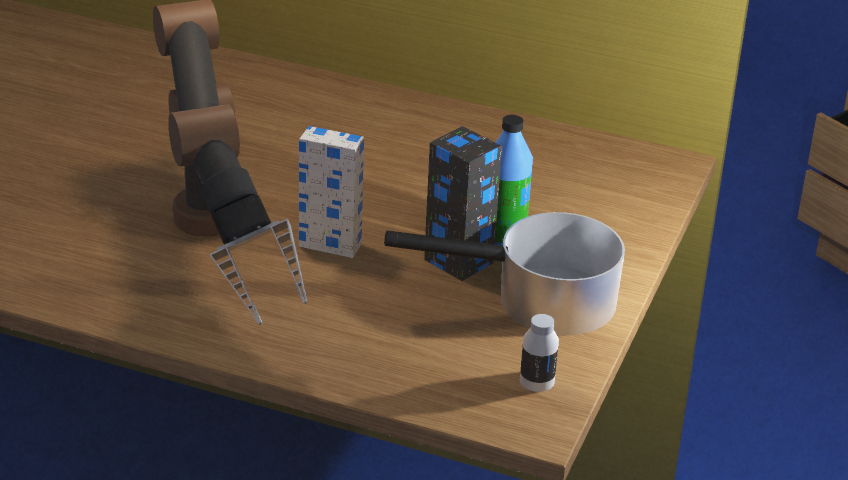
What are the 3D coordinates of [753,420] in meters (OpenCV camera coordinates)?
(0.661, 0.362, 3.598)

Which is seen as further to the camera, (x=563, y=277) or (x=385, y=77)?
(x=385, y=77)

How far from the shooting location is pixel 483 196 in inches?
99.84

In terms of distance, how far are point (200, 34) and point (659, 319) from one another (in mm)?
1017

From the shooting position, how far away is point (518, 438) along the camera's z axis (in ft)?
7.551

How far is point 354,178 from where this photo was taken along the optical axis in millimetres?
2549

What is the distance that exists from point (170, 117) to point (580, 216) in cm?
60.1

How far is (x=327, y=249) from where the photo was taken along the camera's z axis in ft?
8.631

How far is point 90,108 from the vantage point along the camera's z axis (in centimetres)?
295.7

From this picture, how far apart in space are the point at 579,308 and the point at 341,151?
1.317 ft

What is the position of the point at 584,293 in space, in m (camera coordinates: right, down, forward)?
(0.219, 0.073, 2.452)

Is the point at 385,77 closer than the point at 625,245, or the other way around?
the point at 625,245

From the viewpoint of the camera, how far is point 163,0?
10.329 ft

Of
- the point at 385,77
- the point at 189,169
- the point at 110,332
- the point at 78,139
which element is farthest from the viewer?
the point at 385,77

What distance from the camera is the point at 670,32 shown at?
9.261 ft

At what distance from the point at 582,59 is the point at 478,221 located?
47.6 cm

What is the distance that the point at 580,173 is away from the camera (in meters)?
2.848

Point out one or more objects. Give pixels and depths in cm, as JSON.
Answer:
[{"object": "box", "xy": [330, 191], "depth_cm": 257.3}, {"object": "bottle", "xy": [539, 354], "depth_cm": 234.8}]
